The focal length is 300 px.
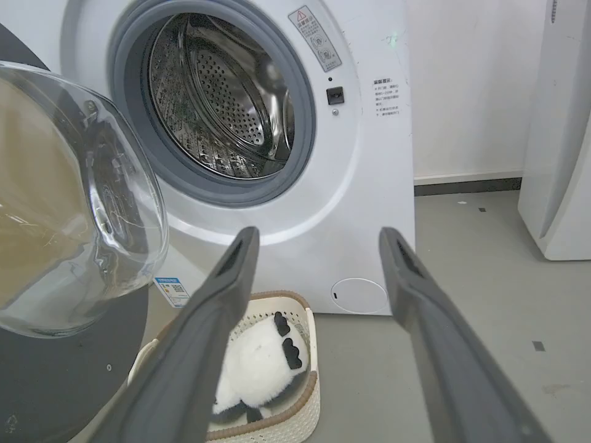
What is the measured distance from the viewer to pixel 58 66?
18.65 inches

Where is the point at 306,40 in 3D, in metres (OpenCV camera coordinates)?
(0.014, -0.232, 0.382)

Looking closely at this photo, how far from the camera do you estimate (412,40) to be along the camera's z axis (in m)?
0.769

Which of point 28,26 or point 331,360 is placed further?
point 331,360

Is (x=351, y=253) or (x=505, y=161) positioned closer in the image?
(x=351, y=253)

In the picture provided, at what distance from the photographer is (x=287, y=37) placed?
0.386 meters

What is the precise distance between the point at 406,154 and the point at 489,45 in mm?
576

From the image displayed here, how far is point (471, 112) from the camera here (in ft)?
2.683

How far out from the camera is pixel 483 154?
0.871 meters

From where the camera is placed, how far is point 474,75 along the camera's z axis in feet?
2.517

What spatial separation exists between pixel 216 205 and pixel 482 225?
28.45 inches

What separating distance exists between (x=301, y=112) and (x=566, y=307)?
0.647 metres

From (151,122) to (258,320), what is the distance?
1.420 ft

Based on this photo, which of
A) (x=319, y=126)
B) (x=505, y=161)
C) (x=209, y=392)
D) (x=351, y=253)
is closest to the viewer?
(x=209, y=392)

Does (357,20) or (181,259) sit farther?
(181,259)

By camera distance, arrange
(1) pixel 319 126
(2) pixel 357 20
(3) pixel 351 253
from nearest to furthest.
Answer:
(2) pixel 357 20 < (1) pixel 319 126 < (3) pixel 351 253

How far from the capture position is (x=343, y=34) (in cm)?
35.4

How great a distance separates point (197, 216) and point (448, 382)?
59.3 centimetres

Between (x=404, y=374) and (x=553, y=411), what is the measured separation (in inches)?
9.14

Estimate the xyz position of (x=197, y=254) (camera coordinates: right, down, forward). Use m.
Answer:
(-0.205, 0.069, 0.651)

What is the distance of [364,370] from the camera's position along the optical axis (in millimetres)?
578

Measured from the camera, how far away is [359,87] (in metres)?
0.383

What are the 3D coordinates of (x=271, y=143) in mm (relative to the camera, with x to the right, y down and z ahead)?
(-71, -232, 892)
